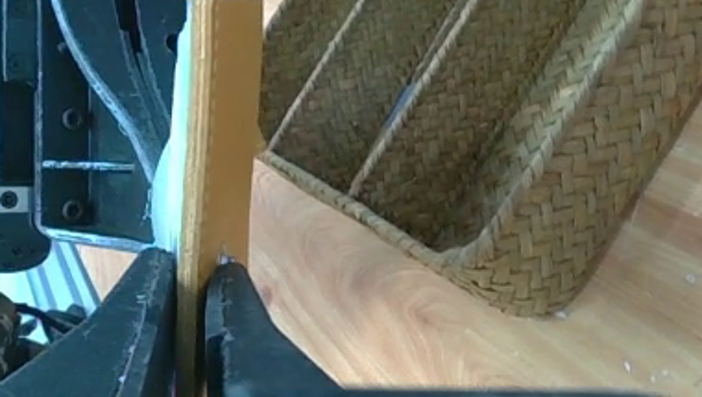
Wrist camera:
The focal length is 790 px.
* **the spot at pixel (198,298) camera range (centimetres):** 12.5
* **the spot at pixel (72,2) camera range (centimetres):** 23.1
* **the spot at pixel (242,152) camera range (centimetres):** 12.7
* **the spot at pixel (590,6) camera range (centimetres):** 40.6
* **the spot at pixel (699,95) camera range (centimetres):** 34.9
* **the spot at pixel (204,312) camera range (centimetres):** 12.5
